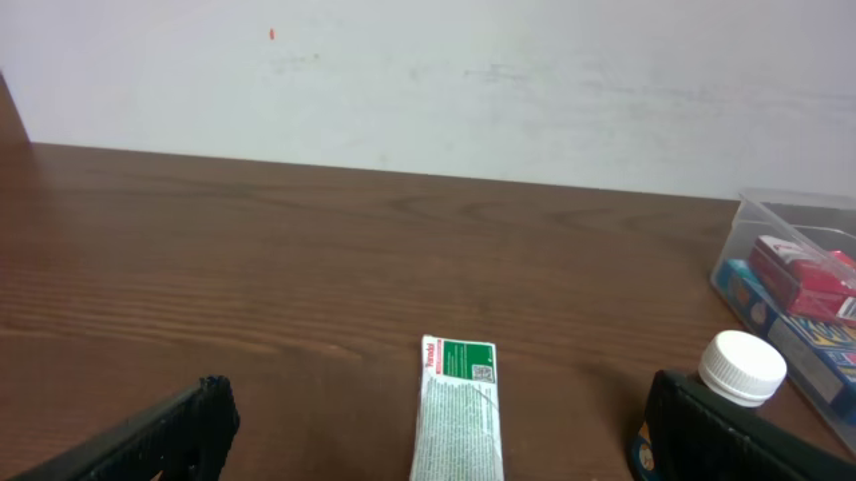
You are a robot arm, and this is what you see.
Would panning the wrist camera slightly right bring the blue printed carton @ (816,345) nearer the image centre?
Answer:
Yes
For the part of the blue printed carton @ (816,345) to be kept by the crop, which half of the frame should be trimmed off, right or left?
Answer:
Left
